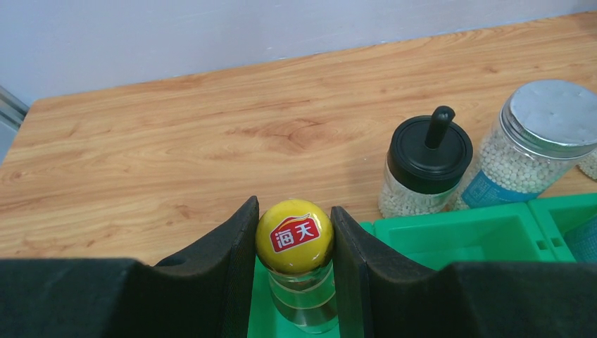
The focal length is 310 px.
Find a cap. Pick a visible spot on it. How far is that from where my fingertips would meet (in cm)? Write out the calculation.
Where the fingertips would meet: at (302, 210), depth ≈ 14.9 cm
Cap: at (429, 154), depth ≈ 23.1 cm
Ahead = object depth − fingertip depth = 23.1 − 14.9 = 8.2 cm
Right of the fingertips ≈ 9.7 cm
Down from the fingertips ≈ -3.2 cm
Straight-line distance = √(ahead² + right² + down²) = √(8.2² + 9.7² + (-3.2)²) = 13.1 cm
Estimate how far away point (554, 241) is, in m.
0.221
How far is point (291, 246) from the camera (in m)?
0.118
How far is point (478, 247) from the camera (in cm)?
28.6
